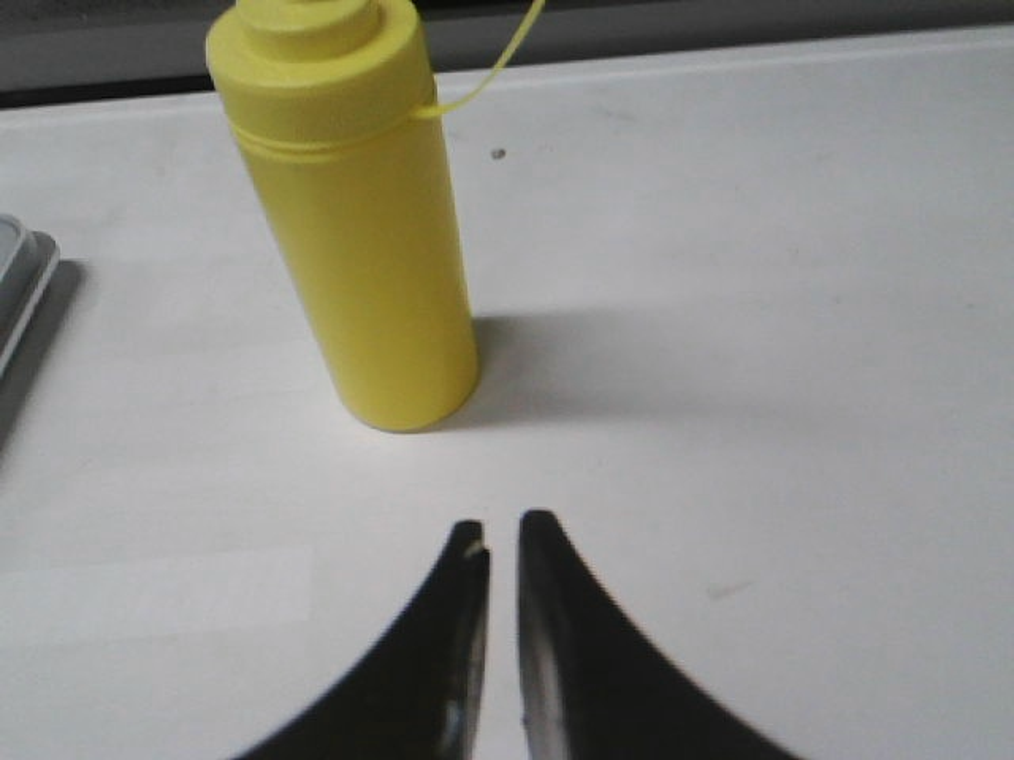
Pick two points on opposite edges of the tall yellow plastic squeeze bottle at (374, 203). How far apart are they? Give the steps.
Physical size ~ 5.8 cm
Edges: (271, 227), (449, 186)
Size in the image = sqrt((449 - 271)**2 + (227 - 186)**2) = 183 px
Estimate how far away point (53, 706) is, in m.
0.26
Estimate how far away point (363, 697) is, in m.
0.07
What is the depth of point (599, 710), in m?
0.07
